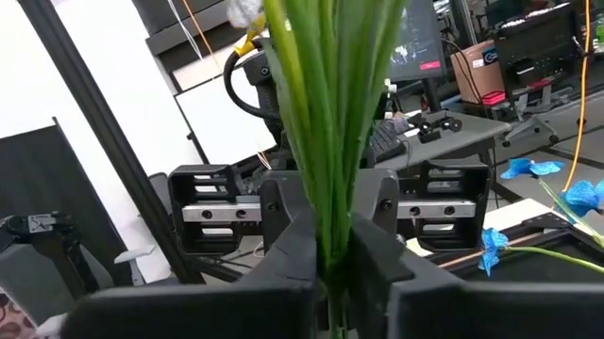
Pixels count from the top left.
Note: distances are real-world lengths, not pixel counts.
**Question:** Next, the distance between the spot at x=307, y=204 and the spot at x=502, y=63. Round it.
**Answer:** ~2.2 m

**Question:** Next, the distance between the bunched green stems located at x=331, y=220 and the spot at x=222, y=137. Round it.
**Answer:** ~3.2 m

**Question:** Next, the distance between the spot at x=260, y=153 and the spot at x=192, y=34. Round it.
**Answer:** ~1.4 m

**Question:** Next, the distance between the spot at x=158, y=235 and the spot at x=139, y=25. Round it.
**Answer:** ~3.3 m

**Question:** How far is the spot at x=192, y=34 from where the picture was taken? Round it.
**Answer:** ~3.2 m

